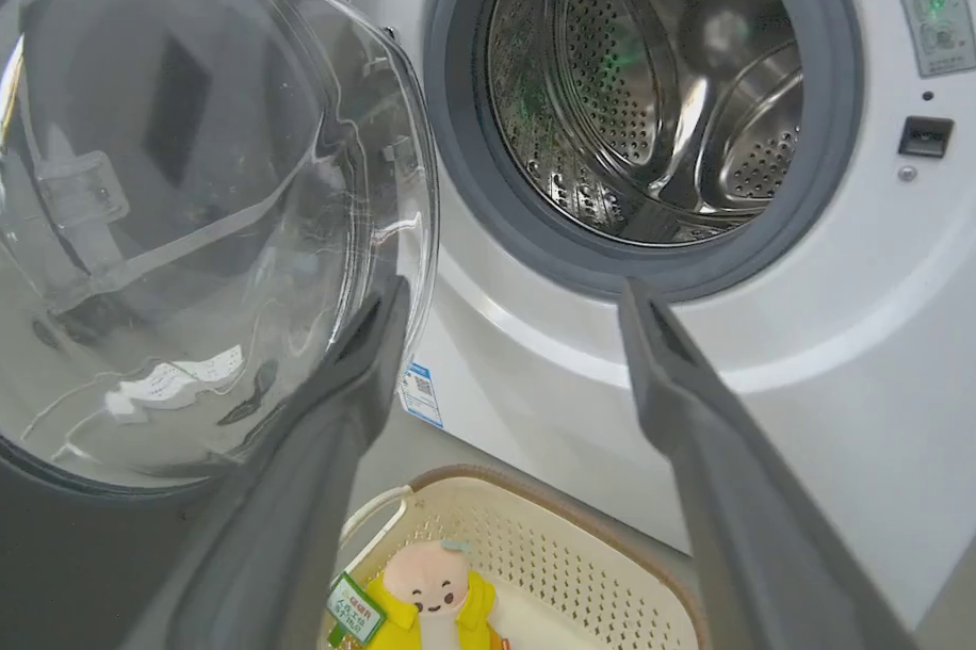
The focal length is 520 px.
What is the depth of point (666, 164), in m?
0.766
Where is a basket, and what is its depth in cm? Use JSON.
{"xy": [584, 595], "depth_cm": 48.9}
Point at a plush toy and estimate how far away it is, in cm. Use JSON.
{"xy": [438, 600], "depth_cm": 43.0}
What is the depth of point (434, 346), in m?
0.632
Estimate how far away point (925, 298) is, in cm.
29.8
